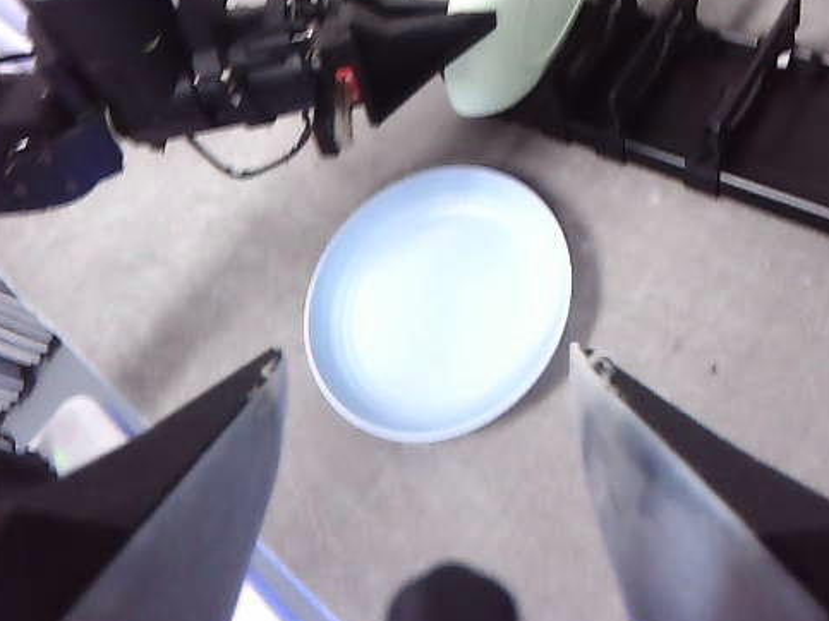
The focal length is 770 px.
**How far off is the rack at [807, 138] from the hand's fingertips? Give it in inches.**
17.5

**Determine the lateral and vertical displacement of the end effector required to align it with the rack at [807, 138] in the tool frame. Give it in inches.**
9.1 right and 2.3 down

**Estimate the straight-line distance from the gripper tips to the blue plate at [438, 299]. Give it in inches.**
17.0

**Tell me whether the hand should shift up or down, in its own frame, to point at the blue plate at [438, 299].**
down

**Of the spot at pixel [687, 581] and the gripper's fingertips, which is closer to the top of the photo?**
the gripper's fingertips

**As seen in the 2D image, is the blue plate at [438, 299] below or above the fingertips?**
above

